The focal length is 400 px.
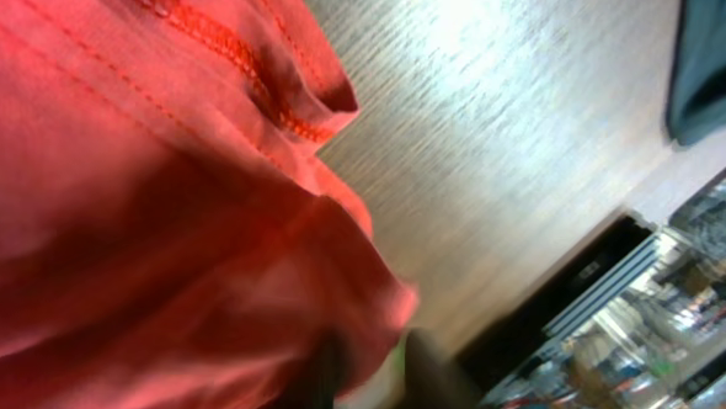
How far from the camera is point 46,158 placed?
95 mm

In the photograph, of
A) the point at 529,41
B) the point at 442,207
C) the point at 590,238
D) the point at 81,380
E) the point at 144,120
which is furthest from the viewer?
the point at 590,238

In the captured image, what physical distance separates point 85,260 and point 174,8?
0.075m

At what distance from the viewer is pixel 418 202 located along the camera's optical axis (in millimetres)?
171

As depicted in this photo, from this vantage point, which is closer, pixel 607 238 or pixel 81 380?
pixel 81 380

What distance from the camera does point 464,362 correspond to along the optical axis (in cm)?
29.7

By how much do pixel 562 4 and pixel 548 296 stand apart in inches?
8.10

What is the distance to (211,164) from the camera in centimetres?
11.1

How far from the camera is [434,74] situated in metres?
0.135

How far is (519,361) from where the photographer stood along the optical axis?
0.275 m

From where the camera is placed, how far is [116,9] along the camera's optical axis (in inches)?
3.30

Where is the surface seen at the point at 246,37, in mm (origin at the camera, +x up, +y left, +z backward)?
(41, 28, -97)

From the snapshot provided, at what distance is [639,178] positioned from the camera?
0.251 metres

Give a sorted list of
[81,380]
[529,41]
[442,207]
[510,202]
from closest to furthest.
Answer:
[81,380] → [529,41] → [442,207] → [510,202]

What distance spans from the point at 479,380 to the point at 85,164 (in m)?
0.275

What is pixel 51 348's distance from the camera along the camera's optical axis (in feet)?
0.393

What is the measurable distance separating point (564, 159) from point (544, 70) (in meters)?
0.060

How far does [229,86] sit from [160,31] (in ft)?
0.063

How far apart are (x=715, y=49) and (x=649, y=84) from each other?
0.119 feet

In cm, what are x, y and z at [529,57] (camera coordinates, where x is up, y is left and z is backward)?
(5.6, -6.4, -15.0)

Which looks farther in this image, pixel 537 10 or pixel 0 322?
pixel 537 10

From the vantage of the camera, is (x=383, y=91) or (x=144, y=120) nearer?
(x=144, y=120)

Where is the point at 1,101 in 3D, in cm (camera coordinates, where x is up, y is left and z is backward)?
(2.2, 7.7, -8.5)
